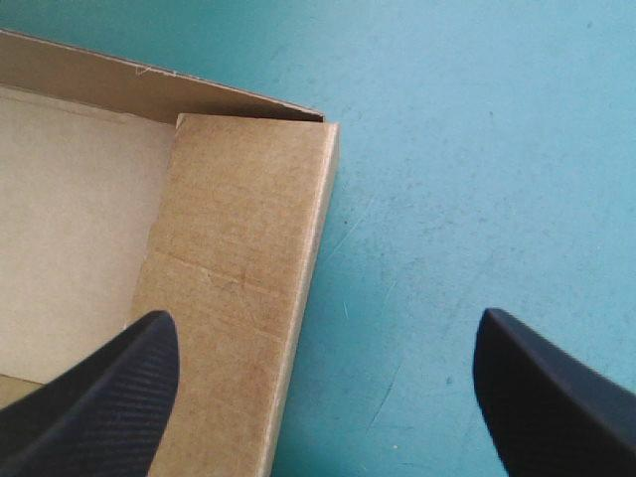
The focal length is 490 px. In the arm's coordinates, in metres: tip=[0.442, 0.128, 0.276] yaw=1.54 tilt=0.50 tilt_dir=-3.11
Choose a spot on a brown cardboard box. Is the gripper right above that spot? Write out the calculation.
Brown cardboard box: at (133, 216)
Spot straight below the gripper: (326, 306)
Offset right in the picture ~ -0.125 m
Offset up in the picture ~ 0.054 m
Picture right, in the arm's axes = (cos(yaw), sin(yaw)) = (cos(1.54), sin(1.54)) = (0.031, 1.000)
Picture up, in the arm's axes = (-sin(yaw), cos(yaw)) = (-1.000, 0.031)
Move = offset right * picture right + offset up * picture up = -0.125 * (0.031, 1.000) + 0.054 * (-1.000, 0.031) = (-0.058, -0.123) m
New position = tip + move = (0.442, 0.128) + (-0.058, -0.123) = (0.384, 0.005) m
Length of the move = sqrt((-0.058)**2 + (-0.123)**2) = 0.136 m
Lined up (within 0.02 m)? 0.136 >= 0.02, so no
